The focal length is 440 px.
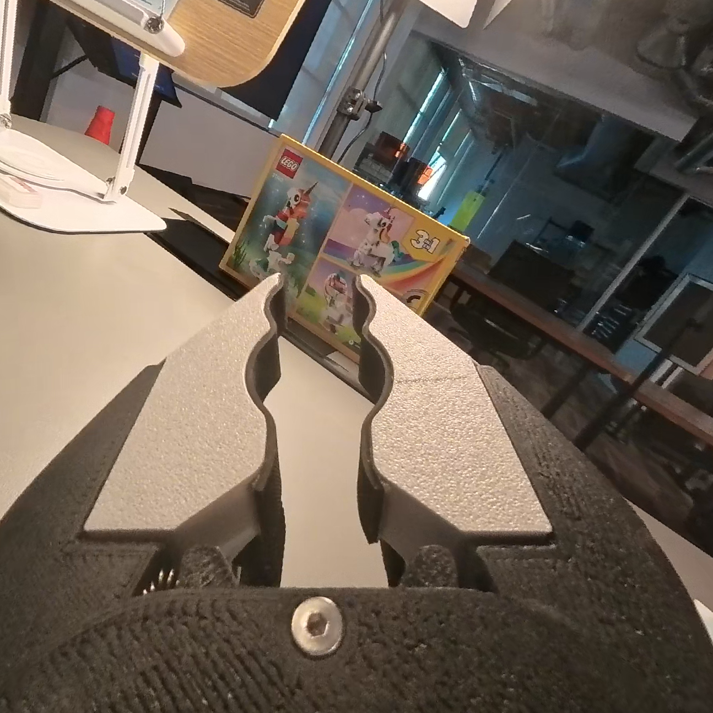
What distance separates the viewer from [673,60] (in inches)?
145.07

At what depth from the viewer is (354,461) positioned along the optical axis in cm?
28.0

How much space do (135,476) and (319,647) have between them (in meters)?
0.04

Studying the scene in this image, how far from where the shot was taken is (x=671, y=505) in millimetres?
3155

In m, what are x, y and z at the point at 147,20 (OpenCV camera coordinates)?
(-0.156, -0.248, 0.291)

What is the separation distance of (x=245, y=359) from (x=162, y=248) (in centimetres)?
35.9

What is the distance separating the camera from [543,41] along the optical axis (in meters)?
4.19

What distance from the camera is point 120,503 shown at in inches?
2.64

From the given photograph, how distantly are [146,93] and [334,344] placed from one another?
28.0 centimetres

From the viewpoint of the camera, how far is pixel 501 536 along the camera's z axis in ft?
0.22

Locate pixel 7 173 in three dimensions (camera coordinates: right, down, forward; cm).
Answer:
(-30.3, -15.9, 34.2)

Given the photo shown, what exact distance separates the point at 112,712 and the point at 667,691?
58mm

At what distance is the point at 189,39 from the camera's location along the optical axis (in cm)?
31.4

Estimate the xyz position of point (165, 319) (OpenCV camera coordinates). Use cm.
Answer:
(-13.6, -2.8, 29.6)

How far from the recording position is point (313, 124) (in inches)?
180.93

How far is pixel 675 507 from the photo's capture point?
319.5cm
